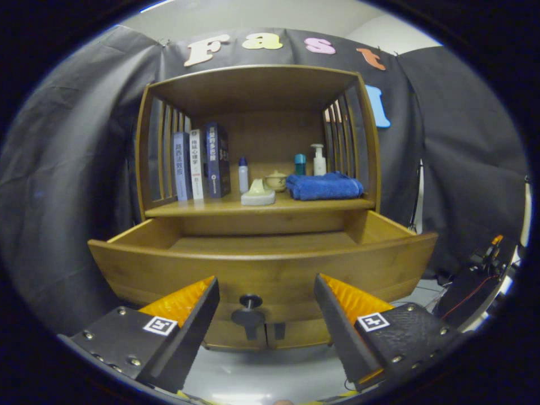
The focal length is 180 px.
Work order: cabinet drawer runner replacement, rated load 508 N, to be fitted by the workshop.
I need to know which is nearer the camera, the folded blue towel seen at x=324, y=186 or the point at x=183, y=297.

The point at x=183, y=297

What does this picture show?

A two-fingered gripper faces a wooden cabinet with an open drawer and a shelf holding books, bottles and a blue cloth, in front of dark curtains with colourful letters above.

What depth would a depth sensor at the camera report for the point seen at x=258, y=195 (inches)?

15.3 inches

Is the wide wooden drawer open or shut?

Open

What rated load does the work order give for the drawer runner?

The work order gives a rated load of 508 N.

What depth would a depth sensor at the camera report for the small bottle seen at x=243, y=174 (inches)?

23.7 inches

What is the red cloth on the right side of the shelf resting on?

The cloth is blue; it's on the wooden shelf.

